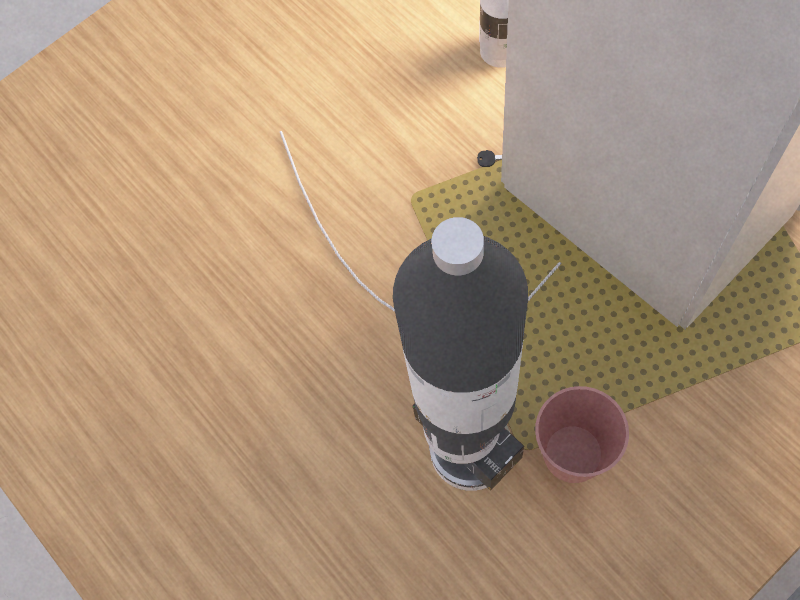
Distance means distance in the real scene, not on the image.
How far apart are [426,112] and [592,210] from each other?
0.921 ft

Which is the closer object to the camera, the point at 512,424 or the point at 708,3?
the point at 708,3

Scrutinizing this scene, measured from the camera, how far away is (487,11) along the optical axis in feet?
3.675

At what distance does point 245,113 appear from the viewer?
3.969ft

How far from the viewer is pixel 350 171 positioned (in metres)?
1.167

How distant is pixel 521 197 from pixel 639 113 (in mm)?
317

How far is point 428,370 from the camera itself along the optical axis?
0.663m

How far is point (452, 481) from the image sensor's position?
987mm

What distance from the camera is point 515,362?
69.1 centimetres

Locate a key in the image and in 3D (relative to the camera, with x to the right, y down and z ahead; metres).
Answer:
(487, 158), at (0.103, -0.167, 1.153)

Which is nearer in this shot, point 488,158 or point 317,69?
point 488,158

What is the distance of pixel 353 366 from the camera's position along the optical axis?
1.074m

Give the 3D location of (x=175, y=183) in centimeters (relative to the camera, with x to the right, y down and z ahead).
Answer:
(-27.1, -14.1, 117.9)

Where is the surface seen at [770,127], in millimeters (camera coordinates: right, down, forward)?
(266, -124, 700)

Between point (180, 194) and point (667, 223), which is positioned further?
point (180, 194)

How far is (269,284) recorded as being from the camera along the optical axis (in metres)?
1.119

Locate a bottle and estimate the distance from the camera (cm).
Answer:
(462, 331), 60.2 cm

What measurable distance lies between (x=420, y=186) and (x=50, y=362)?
0.469 m

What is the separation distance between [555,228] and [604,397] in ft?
0.810
